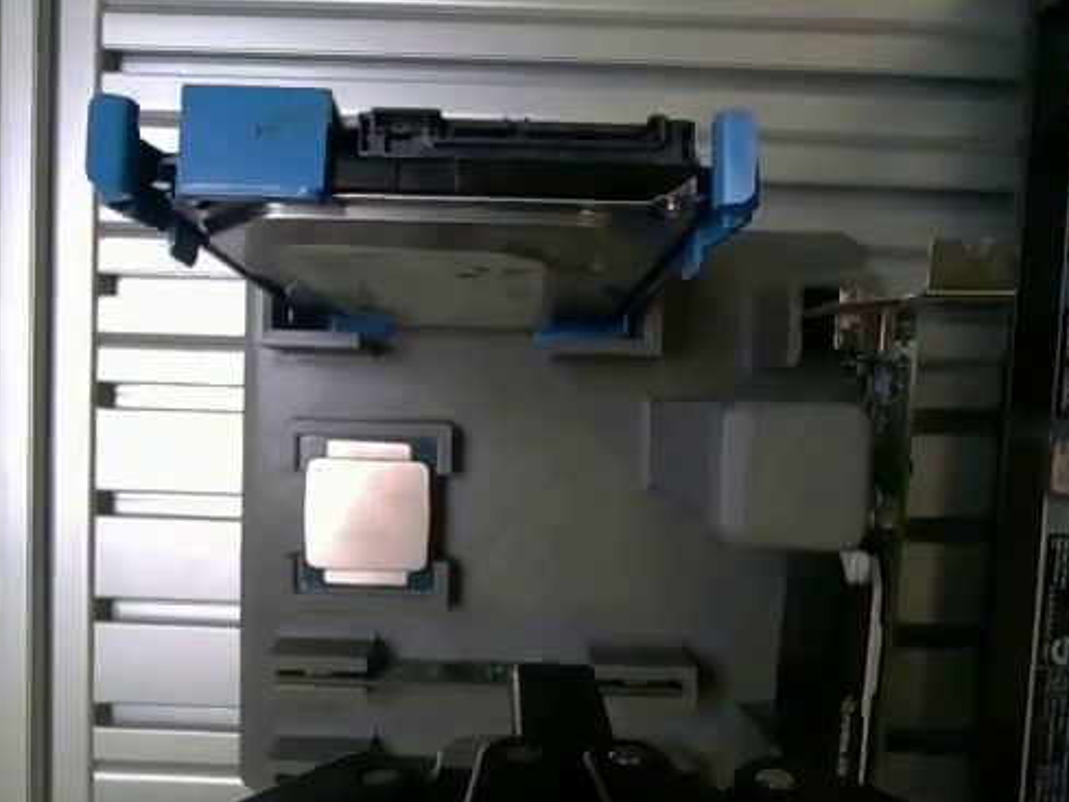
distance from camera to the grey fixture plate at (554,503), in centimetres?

approximately 30.4 centimetres

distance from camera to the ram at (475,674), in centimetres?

approximately 30.7 centimetres

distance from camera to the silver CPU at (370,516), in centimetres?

approximately 29.2 centimetres

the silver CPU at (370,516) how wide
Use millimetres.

approximately 42 millimetres

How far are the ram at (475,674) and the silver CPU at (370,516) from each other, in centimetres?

approximately 6.9 centimetres

